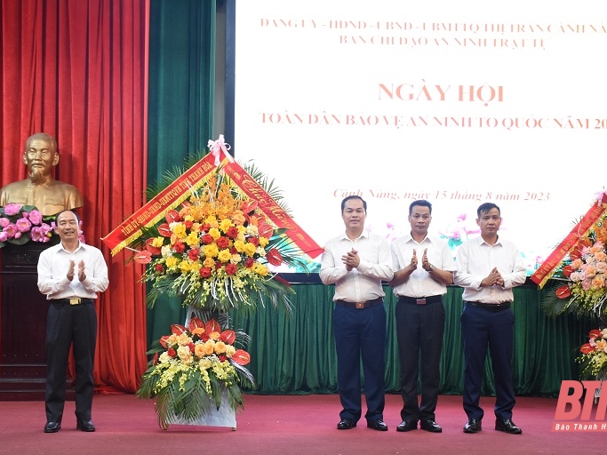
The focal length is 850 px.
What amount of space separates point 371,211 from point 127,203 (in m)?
1.86

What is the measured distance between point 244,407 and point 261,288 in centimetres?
142

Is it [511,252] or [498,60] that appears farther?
[498,60]

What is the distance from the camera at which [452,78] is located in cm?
649

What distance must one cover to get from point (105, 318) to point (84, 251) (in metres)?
1.77

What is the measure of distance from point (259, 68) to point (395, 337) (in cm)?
232

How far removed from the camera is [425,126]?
6.47m

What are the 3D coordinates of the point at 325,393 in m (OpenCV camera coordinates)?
(0.17, 1.28, 6.55)

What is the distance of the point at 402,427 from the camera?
4747mm

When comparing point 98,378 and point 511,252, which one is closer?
point 511,252

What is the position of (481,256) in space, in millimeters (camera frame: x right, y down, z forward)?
(1025, 167, 4887)

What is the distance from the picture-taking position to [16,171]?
21.2 ft

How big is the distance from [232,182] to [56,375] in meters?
1.46

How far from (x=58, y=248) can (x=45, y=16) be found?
8.37 ft

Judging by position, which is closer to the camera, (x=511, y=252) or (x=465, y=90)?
(x=511, y=252)

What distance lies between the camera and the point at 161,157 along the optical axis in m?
6.58

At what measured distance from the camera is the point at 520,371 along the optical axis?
21.7ft

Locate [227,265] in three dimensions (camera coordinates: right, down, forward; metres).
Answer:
(-0.42, 0.21, 4.63)

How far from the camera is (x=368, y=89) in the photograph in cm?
647

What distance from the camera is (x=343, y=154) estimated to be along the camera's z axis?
21.1ft

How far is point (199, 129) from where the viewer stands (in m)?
6.58
